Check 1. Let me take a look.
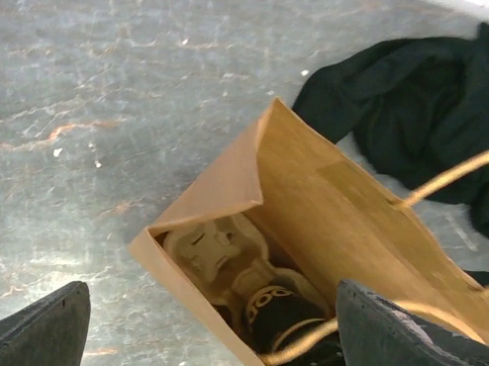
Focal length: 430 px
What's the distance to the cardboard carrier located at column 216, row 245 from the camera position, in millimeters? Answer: 510 millimeters.
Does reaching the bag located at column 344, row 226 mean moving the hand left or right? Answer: Right.
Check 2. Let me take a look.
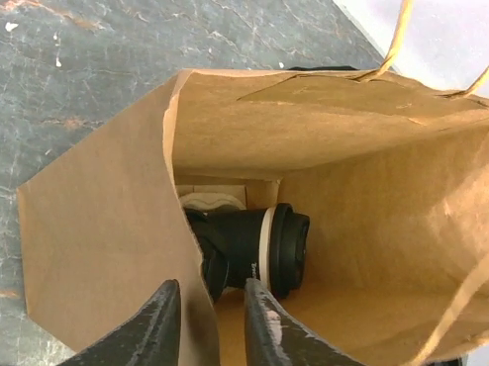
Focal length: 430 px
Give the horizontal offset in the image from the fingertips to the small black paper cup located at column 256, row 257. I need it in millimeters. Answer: Right by 37 millimeters.
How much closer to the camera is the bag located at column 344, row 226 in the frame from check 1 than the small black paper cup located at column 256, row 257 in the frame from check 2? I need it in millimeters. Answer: 59 millimeters.
